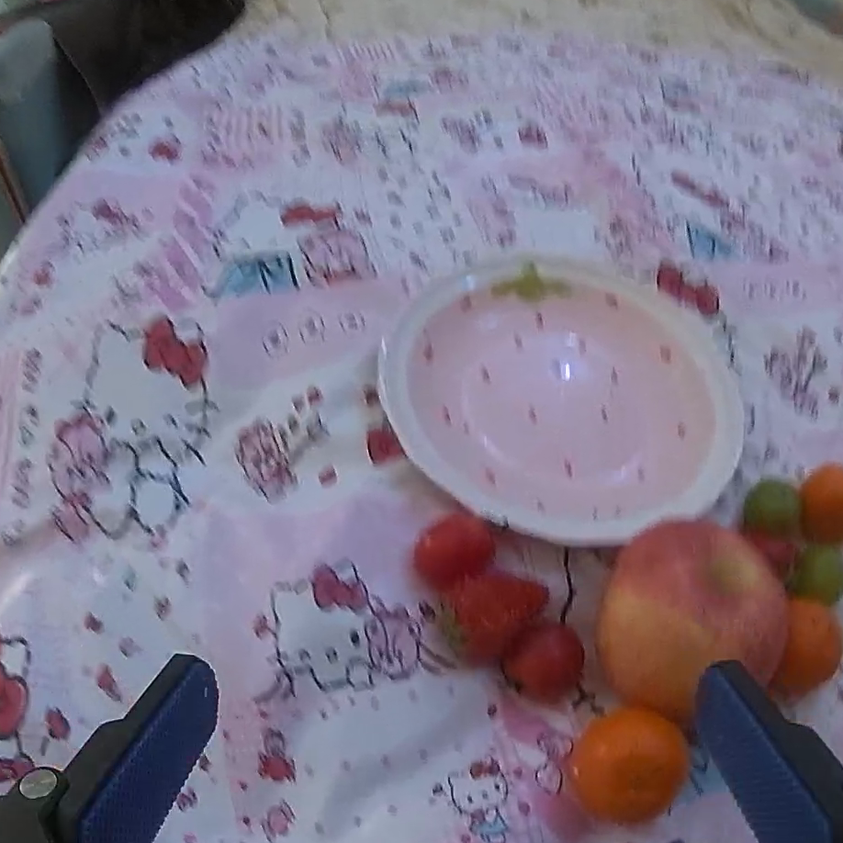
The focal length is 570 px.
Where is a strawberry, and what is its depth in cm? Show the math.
Position in the image: (492, 615)
Edge pixels: (452, 648), (516, 576)
Size in pixels = √((516 − 452)² + (648 − 576)²) = 96 px
True size ≈ 3.8 cm
Distance = focal length × true size / size in pixels = 570 × 3.8 / 96 = 22.6 cm
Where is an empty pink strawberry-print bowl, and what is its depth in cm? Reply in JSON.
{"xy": [560, 408], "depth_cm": 30.7}
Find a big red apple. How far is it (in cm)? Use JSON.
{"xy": [688, 615], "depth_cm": 18.0}
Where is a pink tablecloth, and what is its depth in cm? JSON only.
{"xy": [285, 627], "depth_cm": 21.6}
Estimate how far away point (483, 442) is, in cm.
29.2
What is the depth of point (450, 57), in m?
0.561
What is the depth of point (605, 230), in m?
0.367
